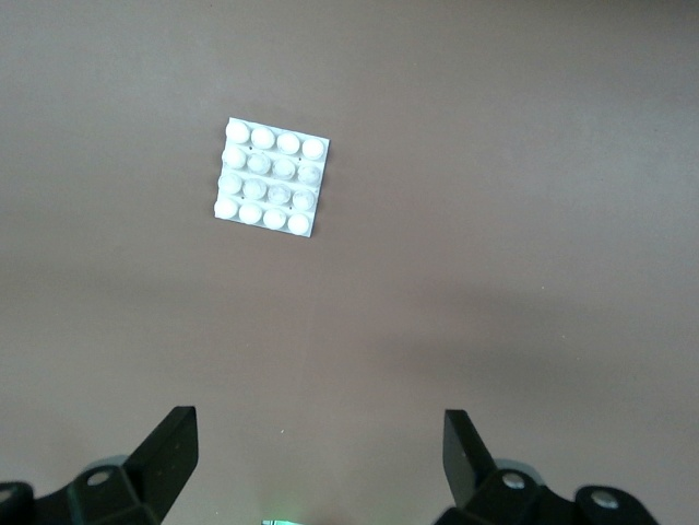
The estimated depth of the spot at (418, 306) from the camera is 23.0 inches.
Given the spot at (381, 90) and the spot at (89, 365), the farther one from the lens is the spot at (89, 365).
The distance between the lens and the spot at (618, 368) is 23.7 inches.
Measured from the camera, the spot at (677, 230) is 22.0 inches away.
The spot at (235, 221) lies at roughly 22.1 inches from the camera.
